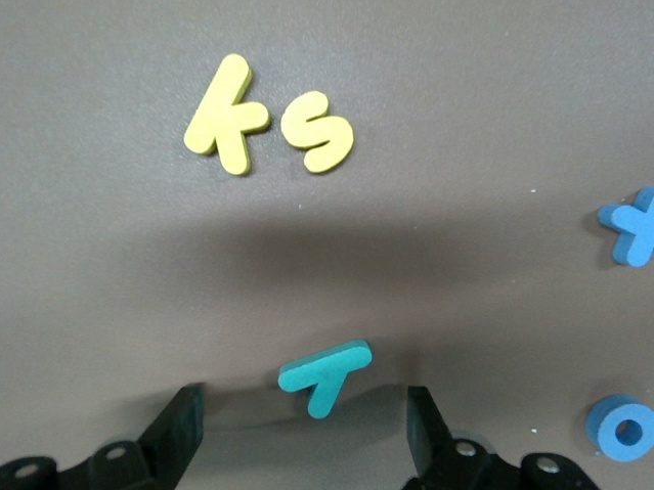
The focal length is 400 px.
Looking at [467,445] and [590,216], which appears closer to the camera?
[467,445]

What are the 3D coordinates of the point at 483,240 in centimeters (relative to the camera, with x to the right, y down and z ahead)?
(5.8, -0.2, 14.6)

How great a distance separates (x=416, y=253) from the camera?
0.14 m

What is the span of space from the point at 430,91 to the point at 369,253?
0.06m

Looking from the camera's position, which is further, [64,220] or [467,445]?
[64,220]

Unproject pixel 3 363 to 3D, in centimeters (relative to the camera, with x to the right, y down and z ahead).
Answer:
(-11.7, 4.3, 14.2)

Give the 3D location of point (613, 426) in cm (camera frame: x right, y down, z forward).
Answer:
(11.3, 7.1, 15.3)

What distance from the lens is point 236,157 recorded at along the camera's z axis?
0.428 feet

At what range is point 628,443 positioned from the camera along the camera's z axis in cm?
15.5

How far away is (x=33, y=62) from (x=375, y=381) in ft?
0.53

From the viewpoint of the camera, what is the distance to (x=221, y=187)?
0.14 meters

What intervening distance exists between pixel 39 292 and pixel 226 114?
0.09m

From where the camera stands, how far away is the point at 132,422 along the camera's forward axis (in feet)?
0.49

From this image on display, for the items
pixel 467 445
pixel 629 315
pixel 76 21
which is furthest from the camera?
pixel 629 315

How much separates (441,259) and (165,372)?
0.11 m

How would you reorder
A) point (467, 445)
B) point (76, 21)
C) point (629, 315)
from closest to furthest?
point (467, 445), point (76, 21), point (629, 315)

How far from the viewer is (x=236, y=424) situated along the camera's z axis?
0.493 feet

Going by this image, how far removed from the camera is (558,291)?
150 mm

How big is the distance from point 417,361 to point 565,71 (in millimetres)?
118

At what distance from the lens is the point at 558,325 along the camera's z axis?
0.15m

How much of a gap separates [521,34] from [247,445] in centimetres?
18.0

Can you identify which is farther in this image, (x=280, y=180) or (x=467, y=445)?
(x=280, y=180)

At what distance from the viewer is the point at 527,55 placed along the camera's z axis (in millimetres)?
137
